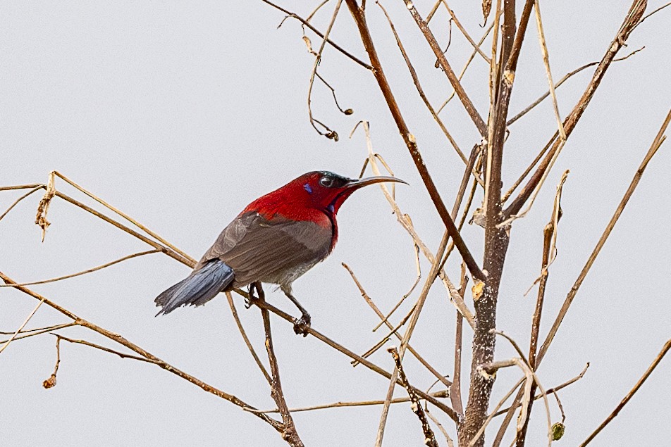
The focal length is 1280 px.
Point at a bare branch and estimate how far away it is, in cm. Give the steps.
Location: (353, 404)
Opposite edges: (250, 411), (447, 394)
Span in the image = √((447 - 250)² + (411 - 394)²) = 198 px
Physical span ≈ 7.3 cm
Distance = focal length · physical span / span in the image = 1280 · 7.3 / 198 = 47.2 cm
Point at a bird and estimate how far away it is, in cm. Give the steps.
Location: (271, 243)
Opposite edges: (156, 315), (395, 177)
Span in the image = √((395 - 156)² + (315 - 177)²) = 276 px
Physical span ≈ 11.7 cm
Distance = focal length · physical span / span in the image = 1280 · 11.7 / 276 = 54.3 cm
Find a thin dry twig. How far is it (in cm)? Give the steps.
Location: (414, 235)
Opposite edges: (355, 128), (472, 326)
Span in the image = √((472 - 355)² + (326 - 128)²) = 230 px
Physical span ≈ 8.1 cm
Distance = focal length · physical span / span in the image = 1280 · 8.1 / 230 = 45.1 cm
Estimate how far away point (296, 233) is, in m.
0.548
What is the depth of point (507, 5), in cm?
40.7
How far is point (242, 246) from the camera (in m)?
0.529
